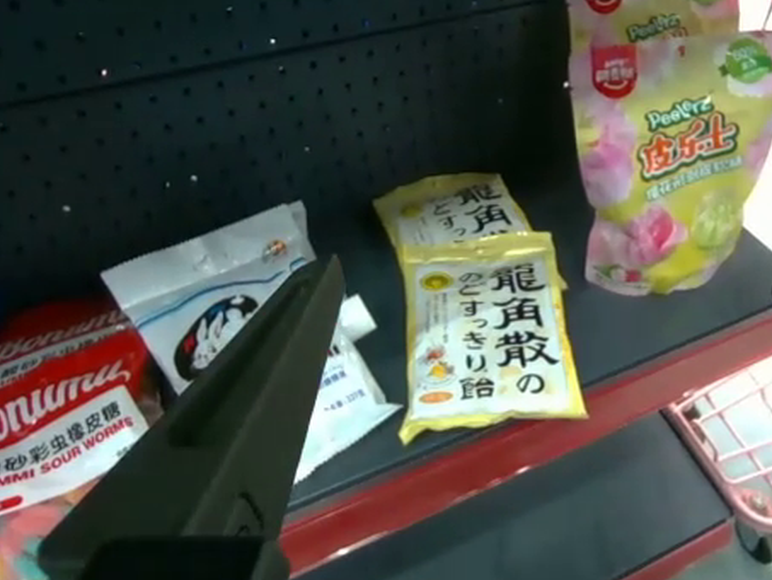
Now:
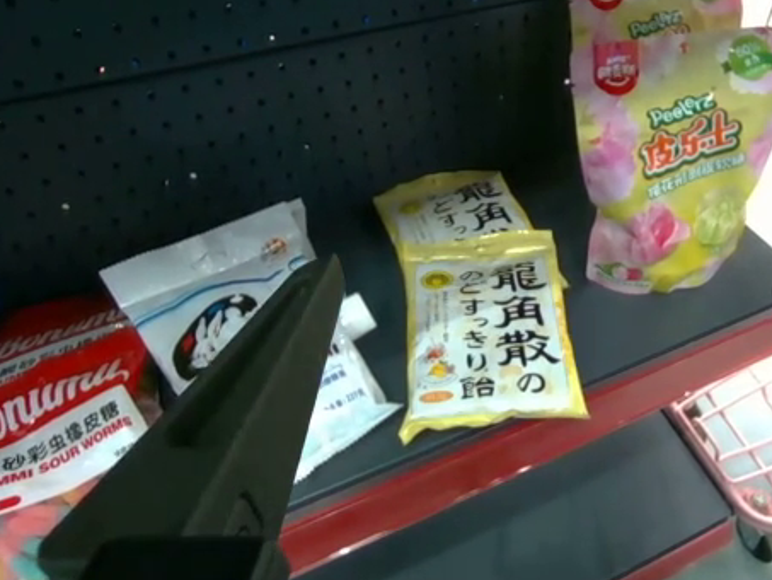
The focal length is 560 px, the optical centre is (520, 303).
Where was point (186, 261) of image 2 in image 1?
[188, 263]
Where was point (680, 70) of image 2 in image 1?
[678, 73]
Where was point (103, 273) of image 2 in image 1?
[104, 275]
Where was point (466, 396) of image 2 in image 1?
[465, 397]
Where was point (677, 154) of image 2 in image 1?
[675, 156]
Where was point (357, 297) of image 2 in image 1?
[356, 298]
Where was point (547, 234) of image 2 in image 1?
[546, 236]
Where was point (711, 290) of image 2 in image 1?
[709, 292]
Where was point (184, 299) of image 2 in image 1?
[185, 300]
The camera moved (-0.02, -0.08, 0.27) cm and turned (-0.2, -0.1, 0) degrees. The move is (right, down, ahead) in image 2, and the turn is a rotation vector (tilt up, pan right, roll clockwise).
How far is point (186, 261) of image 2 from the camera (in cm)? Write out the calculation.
Same point in image 1: (188, 263)
Lens distortion: small
Without the rotation = (188, 263) rotated by (0.2, 0.1, 0) degrees = (189, 261)
Disparity in x = 189 - 186 = 3 px, too small to triangulate
Depth by eye ≈ 43.4 cm
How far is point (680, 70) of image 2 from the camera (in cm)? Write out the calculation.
Same point in image 1: (678, 73)
Lens distortion: small
Without the rotation = (678, 73) rotated by (0.2, 0.1, 0) degrees = (679, 71)
Disparity in x = 679 - 680 = -1 px, too small to triangulate
Depth by eye ≈ 40.4 cm
